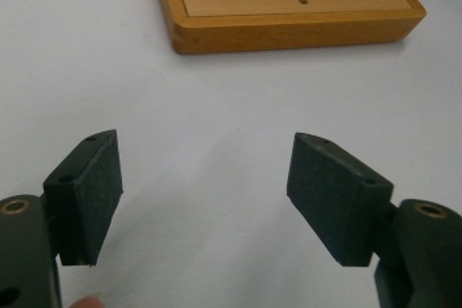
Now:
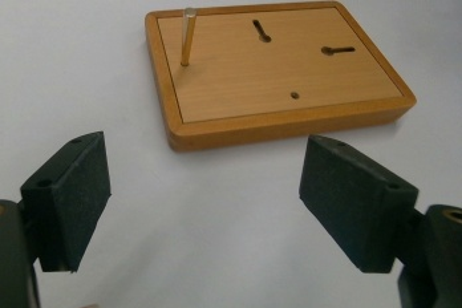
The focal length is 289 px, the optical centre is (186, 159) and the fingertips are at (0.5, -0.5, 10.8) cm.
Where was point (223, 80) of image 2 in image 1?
out of view
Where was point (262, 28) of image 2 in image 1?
out of view
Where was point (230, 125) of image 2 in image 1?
[237, 21]
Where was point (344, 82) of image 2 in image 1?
out of view
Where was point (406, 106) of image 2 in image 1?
[416, 18]
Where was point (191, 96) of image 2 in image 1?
out of view
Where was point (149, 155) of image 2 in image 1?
[152, 57]
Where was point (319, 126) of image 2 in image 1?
[327, 34]
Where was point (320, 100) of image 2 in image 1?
[329, 6]
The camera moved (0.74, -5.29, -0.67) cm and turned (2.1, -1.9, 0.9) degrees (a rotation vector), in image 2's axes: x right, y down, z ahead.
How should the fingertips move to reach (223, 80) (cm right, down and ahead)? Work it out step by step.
Same point in image 1: out of view, so can't triangulate
Depth ≈ 19.1 cm
Right of the camera = (x − centre x) × depth / focal length = (223 − 186) × 19.1 / 289 = 2.4 cm
Down from the camera = (y − centre y) × depth / focal length = (80 − 159) × 19.1 / 289 = -5.2 cm
From the fingertips = (right, down, depth) − fingertips = (2.4, -5.2, 19.1) − (0.5, -0.5, 10.8) = (1.9, -4.7, 8.3) cm
Between the fingers? no
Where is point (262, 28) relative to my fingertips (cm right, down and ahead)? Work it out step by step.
Same point in image 1: out of view, so can't triangulate
Depth ≈ 22.3 cm
Right of the camera = (x − centre x) × depth / focal length = (262 − 186) × 22.3 / 289 = 5.9 cm
Down from the camera = (y − centre y) × depth / focal length = (28 − 159) × 22.3 / 289 = -10.1 cm
From the fingertips = (right, down, depth) − fingertips = (5.9, -10.1, 22.3) − (0.5, -0.5, 10.8) = (5.4, -9.6, 11.5) cm
Between the fingers? no
